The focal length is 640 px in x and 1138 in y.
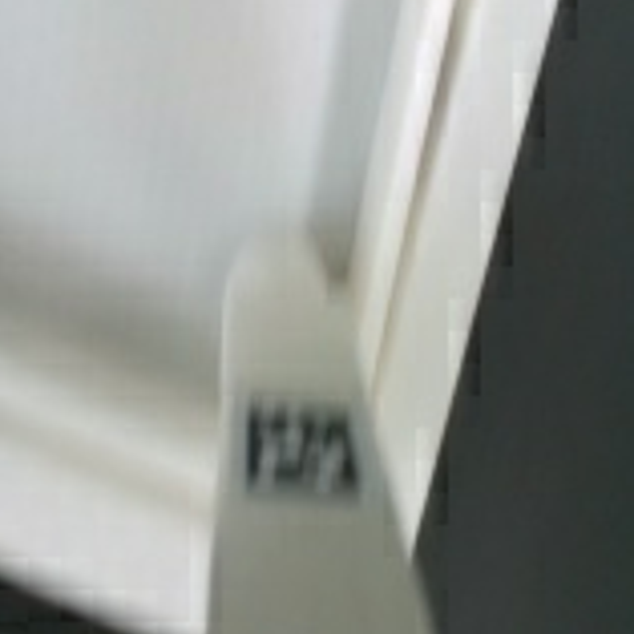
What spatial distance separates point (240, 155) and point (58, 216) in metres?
0.053

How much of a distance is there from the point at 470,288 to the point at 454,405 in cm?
4.6

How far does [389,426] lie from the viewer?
181 millimetres

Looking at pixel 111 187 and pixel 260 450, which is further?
pixel 111 187

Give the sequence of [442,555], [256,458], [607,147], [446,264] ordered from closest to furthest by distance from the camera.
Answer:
1. [256,458]
2. [446,264]
3. [607,147]
4. [442,555]

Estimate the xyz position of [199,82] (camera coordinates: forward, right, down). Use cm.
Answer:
(18.5, -3.3, -3.8)

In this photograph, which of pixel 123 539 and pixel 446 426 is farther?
pixel 446 426

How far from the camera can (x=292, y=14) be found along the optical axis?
0.604 feet

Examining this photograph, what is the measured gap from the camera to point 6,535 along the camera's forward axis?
17.3 cm

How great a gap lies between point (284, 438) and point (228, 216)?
0.275ft

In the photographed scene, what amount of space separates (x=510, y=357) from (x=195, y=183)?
0.357 ft

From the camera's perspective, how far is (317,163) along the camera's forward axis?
193 mm

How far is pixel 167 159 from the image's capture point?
187mm

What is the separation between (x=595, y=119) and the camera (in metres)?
0.202

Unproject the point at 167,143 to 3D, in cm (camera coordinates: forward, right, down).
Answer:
(18.7, -4.3, -2.8)

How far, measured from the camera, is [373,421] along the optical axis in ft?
0.408

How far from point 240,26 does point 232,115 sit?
14mm

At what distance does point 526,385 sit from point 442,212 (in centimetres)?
6.7

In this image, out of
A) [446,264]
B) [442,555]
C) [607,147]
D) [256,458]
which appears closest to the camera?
[256,458]

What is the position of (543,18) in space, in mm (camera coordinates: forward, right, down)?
(165, 58, -43)

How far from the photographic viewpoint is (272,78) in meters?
0.187

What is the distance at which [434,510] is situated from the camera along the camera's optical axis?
0.223m

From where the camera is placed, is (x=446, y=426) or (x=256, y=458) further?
(x=446, y=426)
